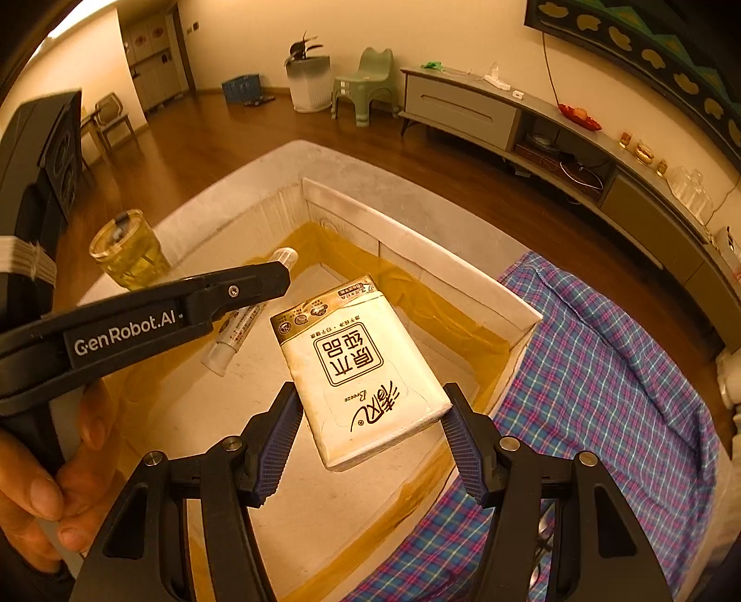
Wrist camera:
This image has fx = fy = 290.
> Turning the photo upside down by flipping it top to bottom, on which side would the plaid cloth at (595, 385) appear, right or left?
Right
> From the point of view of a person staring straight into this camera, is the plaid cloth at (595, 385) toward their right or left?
Left
